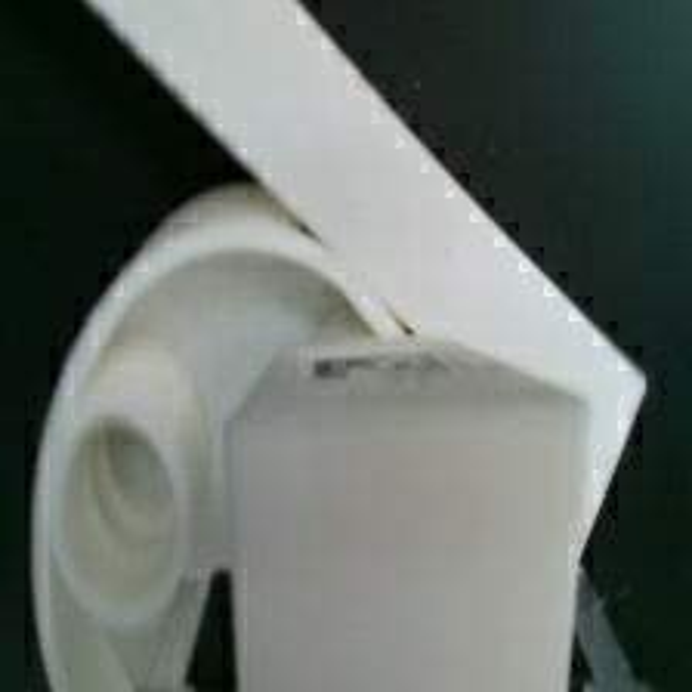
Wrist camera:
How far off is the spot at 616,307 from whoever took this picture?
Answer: about 14.1 centimetres
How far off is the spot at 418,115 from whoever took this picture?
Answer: about 12.8 centimetres
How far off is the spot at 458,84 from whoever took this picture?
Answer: about 12.8 centimetres
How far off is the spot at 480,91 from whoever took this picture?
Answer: about 12.8 centimetres
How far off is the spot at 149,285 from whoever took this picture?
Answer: about 10.4 centimetres
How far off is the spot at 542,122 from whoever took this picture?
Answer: about 13.1 centimetres
